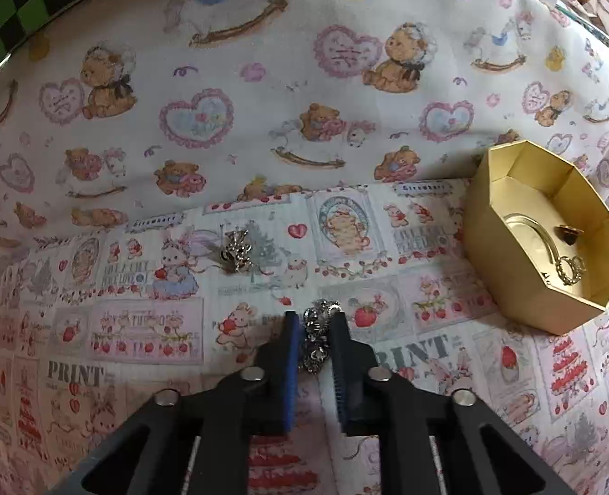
Prompt: the depth at the gold box at (540, 304)?
Response: About 9.9 cm from the camera.

Prompt: Give me the depth of the printed cloth at (139, 331).
Response: It's roughly 12.3 cm from the lens.

Prompt: camera to the spot at (141, 275) distance pls
Response: The spot at (141, 275) sits about 14.0 cm away.

Prompt: Depth of the spot at (182, 48) from the viewer?
Response: Roughly 8.3 cm.

